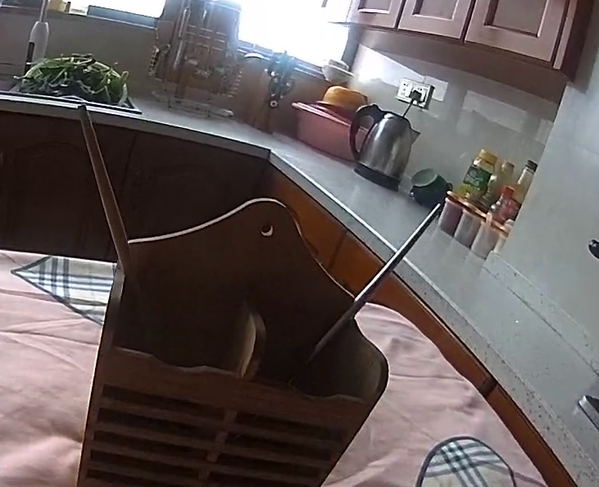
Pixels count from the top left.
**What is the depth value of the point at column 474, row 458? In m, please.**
0.446 m.

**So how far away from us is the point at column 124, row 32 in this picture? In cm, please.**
157.8 cm.

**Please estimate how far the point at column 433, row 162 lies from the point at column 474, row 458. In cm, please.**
128.0 cm.

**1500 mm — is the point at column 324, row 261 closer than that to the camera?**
Yes.

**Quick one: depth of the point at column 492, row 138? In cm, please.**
140.7 cm.

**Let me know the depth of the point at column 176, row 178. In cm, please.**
130.3 cm.

